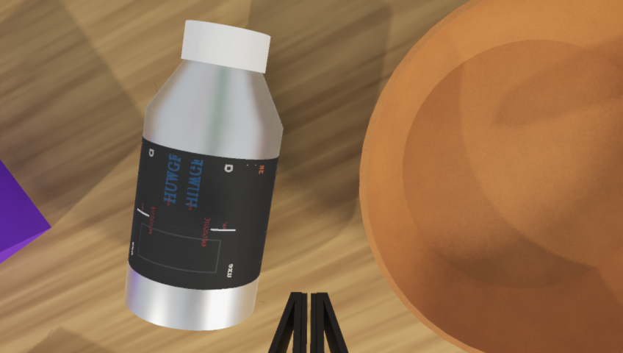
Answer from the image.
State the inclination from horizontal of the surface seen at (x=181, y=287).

5°

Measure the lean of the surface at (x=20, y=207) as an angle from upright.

0°

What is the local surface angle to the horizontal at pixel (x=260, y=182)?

59°

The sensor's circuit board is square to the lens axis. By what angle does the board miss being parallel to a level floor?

10°

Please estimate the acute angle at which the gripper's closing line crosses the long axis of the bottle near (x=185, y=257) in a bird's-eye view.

81°

